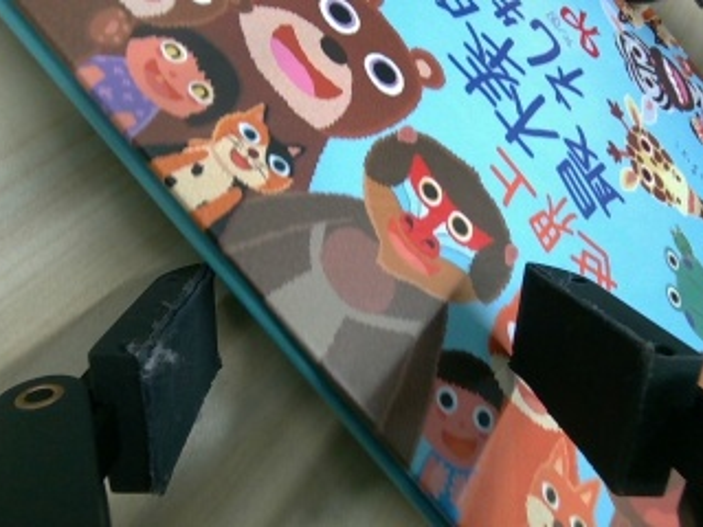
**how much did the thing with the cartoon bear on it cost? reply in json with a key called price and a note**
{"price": null, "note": "can't tell the price from the photo"}

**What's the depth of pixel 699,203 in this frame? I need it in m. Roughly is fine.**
Approximately 0.20m.

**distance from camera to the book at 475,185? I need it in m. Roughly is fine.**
Approximately 0.12m.

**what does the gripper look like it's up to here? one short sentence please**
it looks like it's lining up to grab the edge of a picture book.

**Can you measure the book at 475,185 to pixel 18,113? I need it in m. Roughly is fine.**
Approximately 0.11m.

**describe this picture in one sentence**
two black gripper jaws are open around the edge of a colorful children's book with cartoon animals and kids on its cover, lying on a pale wood-look surface.

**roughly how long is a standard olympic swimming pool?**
50 meters

